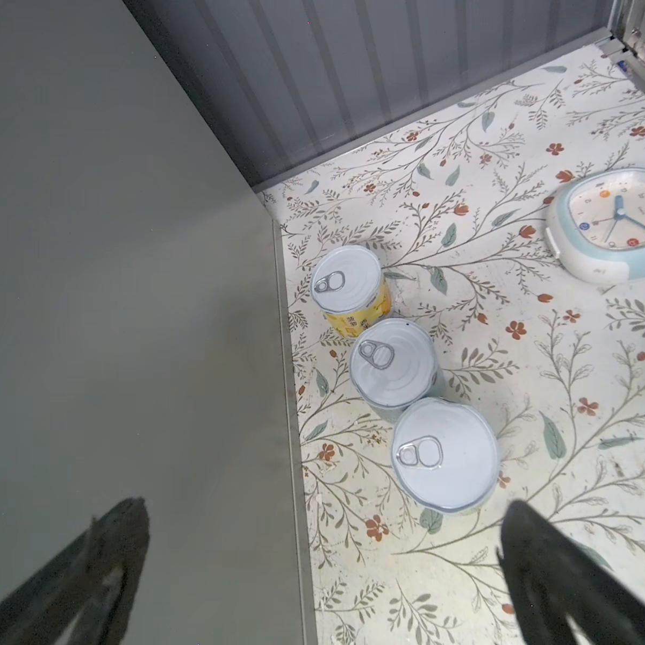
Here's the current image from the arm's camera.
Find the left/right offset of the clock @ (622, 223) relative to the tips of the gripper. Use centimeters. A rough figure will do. right by 26 centimeters
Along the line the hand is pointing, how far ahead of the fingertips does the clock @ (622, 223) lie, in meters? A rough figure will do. 0.25 meters
